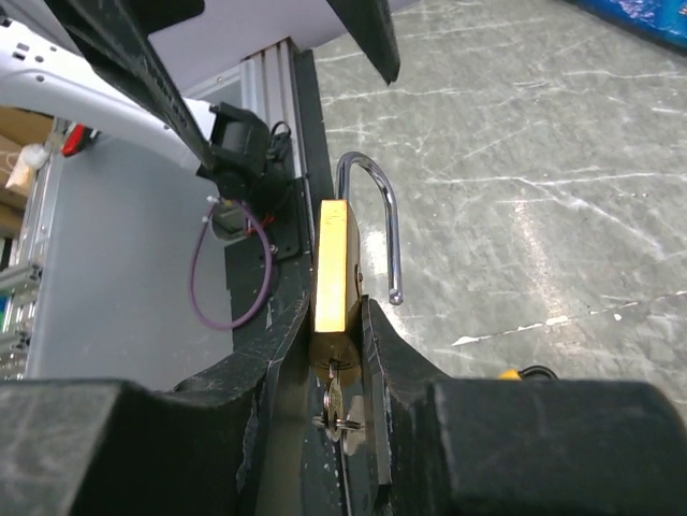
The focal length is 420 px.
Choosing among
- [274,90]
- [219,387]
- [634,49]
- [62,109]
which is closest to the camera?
[219,387]

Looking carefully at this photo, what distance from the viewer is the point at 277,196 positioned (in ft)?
1.810

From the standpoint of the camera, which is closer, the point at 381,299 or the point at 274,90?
the point at 381,299

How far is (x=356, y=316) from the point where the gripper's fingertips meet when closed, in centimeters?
2.0

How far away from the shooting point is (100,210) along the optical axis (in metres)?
0.722

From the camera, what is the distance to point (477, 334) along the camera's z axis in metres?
0.425

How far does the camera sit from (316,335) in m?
0.115

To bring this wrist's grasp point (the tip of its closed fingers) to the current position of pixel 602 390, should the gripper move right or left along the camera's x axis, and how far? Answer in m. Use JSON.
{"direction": "right", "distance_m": 0.025}

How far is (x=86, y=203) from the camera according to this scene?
744 millimetres

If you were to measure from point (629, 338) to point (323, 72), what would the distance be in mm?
532

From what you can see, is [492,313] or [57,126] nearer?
[492,313]

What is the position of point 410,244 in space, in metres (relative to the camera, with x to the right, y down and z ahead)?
(0.069, -0.013, 0.488)

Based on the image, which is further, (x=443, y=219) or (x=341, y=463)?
(x=443, y=219)

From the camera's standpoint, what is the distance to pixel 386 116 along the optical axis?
1.863 feet

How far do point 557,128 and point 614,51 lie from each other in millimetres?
116

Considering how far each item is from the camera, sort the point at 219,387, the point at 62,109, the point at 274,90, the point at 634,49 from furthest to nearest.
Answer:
1. the point at 274,90
2. the point at 634,49
3. the point at 62,109
4. the point at 219,387

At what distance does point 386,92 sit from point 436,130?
0.337 feet

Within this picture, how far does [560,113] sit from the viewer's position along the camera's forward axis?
476mm

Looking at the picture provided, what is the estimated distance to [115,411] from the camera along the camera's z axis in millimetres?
38

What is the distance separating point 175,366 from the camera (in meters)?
0.544

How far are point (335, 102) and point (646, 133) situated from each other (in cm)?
38.7

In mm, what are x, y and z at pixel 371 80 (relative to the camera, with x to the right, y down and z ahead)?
(30, -250, 602)

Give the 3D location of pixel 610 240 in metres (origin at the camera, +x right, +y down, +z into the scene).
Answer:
(0.254, -0.015, 0.410)

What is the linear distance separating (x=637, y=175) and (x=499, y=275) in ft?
0.556

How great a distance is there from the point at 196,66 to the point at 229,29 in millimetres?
93

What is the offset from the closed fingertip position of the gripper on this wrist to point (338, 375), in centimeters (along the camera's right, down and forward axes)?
(0.1, 2.0, -1.3)

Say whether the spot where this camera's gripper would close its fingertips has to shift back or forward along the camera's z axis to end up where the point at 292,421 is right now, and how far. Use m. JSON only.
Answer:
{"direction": "back", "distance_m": 0.036}
